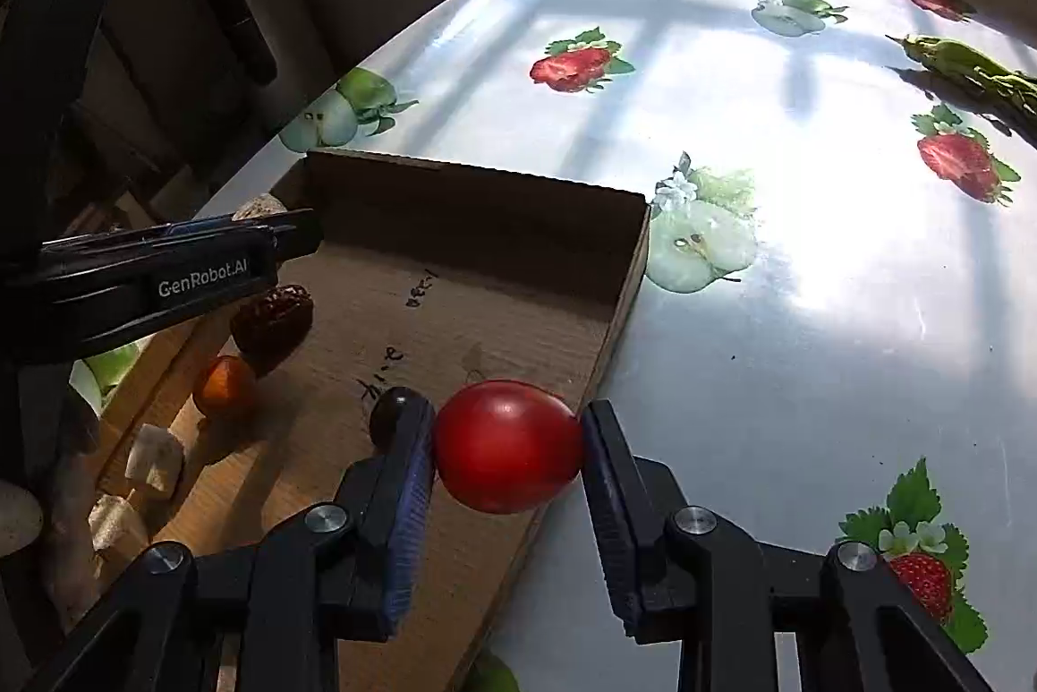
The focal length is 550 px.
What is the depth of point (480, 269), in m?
0.25
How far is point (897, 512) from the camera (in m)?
0.14
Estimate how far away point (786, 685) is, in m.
0.12
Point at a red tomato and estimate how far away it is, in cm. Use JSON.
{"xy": [503, 438], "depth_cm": 10.9}
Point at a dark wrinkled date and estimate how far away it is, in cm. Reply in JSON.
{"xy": [269, 325], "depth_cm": 24.1}
